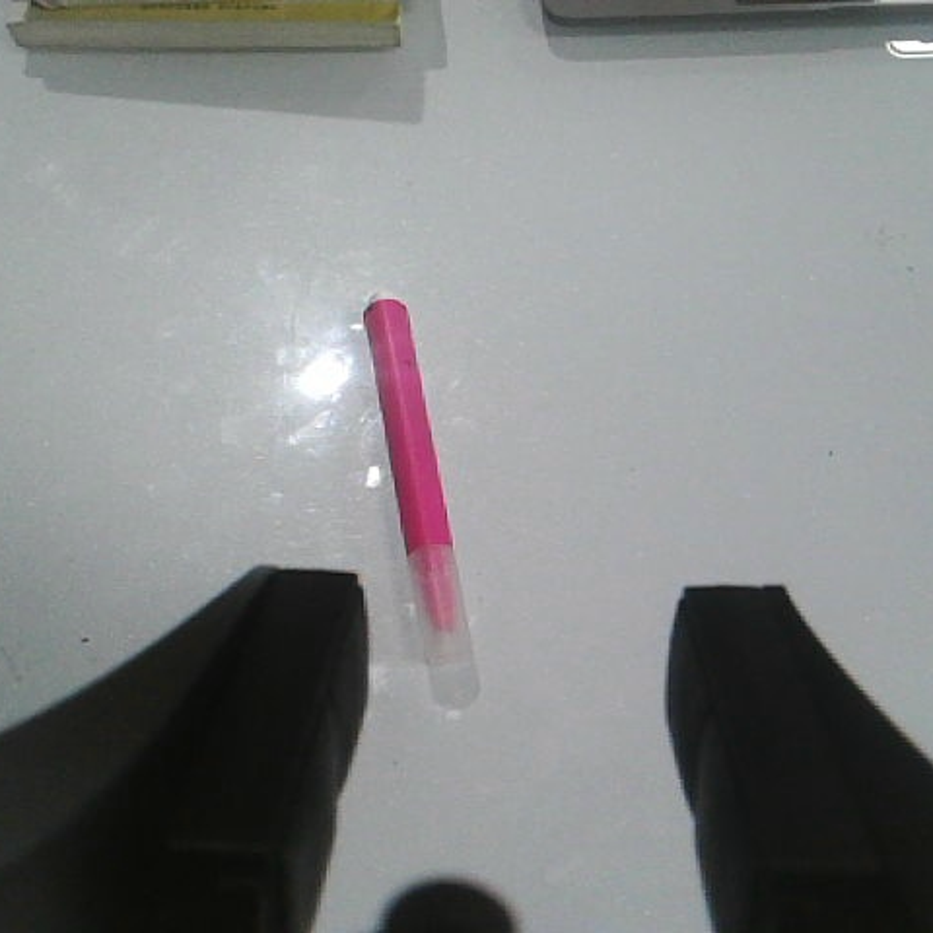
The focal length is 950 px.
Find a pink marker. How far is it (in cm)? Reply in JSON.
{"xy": [409, 438], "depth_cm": 31.6}
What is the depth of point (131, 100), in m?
0.382
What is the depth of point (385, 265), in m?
0.359
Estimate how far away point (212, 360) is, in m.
0.336
